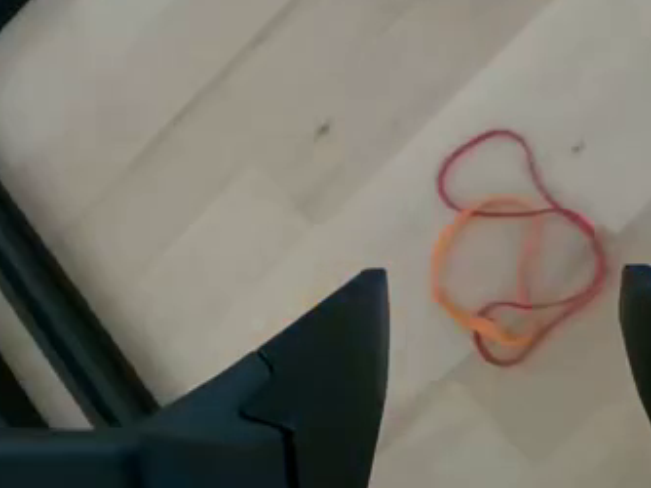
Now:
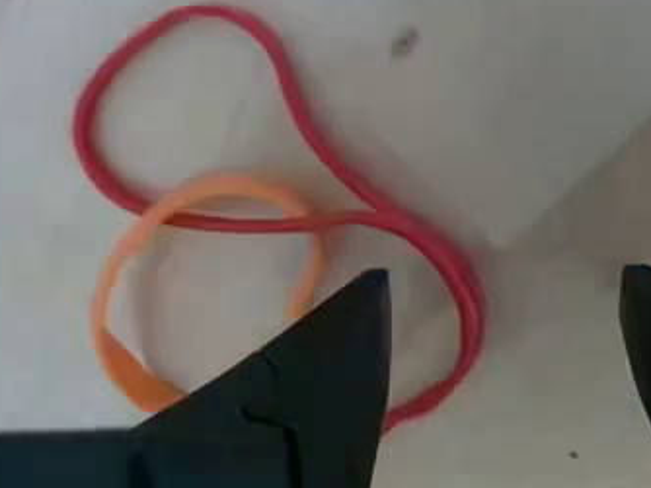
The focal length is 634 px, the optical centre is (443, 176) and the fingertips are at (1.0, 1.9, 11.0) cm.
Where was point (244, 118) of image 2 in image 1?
[510, 173]
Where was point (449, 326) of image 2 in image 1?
[591, 265]
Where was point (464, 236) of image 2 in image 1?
[598, 226]
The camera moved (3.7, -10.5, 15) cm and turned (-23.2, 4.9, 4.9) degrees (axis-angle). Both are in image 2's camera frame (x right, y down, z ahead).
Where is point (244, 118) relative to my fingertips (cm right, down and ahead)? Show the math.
Same point in image 1: (510, 173)
Lens distortion: small
With the camera's turn undone = (510, 173) rotated by (23.2, -4.9, -4.9) degrees = (446, -102)
Disparity in y = -102 - 118 = -220 px
Pixels from centre = -102 - 176 = -278 px
Depth = (focal length * move down - pixels from centre * move ahead) / disparity = (634 * (-10.5) - (-278) * 15) / (-220) = (-6657 - (-4170)) / (-220) = -2487 / (-220) = 11.3 cm
Right of the camera = (x - centre x) * depth / focal length = (244 - 443) * 11.3 / 634 = -3.5 cm
Down from the camera = (y - centre y) * depth / focal length = (118 - 176) * 11.3 / 634 = -1.0 cm
From the fingertips = (right, down, depth) - fingertips = (-3.5, -1.0, 11.3) - (1.0, 1.9, 11.0) = (-4.5, -2.9, 0.3) cm
Between the fingers? no
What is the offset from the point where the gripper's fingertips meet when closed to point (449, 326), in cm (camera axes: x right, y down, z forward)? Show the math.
Same point in image 1: (591, 265)
Lens distortion: small
With the camera's turn undone = (591, 265) rotated by (23.2, -4.9, -4.9) degrees = (534, -7)
Disparity in y = -7 - 326 = -333 px
Pixels from centre = -7 - 176 = -183 px
Depth = (focal length * move down - pixels from centre * move ahead) / disparity = (634 * (-10.5) - (-183) * 15) / (-333) = (-6657 - (-2745)) / (-333) = -3912 / (-333) = 11.7 cm
Right of the camera = (x - centre x) * depth / focal length = (449 - 443) * 11.7 / 634 = 0.1 cm
Down from the camera = (y - centre y) * depth / focal length = (326 - 176) * 11.7 / 634 = 2.8 cm
From the fingertips = (right, down, depth) - fingertips = (0.1, 2.8, 11.7) - (1.0, 1.9, 11.0) = (-0.9, 0.9, 0.7) cm
Between the fingers? maybe
